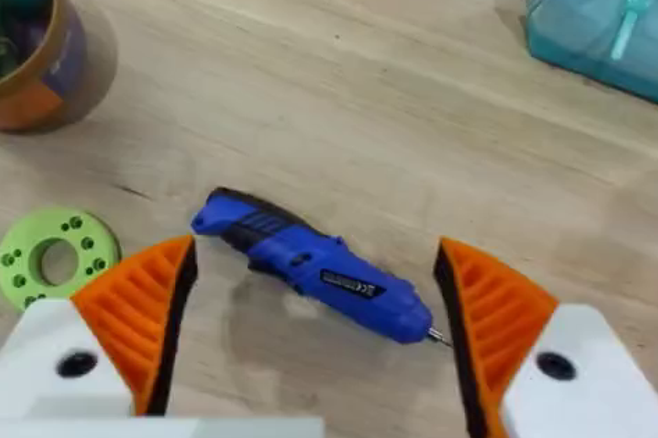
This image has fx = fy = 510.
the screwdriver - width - 5.4cm
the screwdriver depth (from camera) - 38.6cm
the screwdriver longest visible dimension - 19.9cm
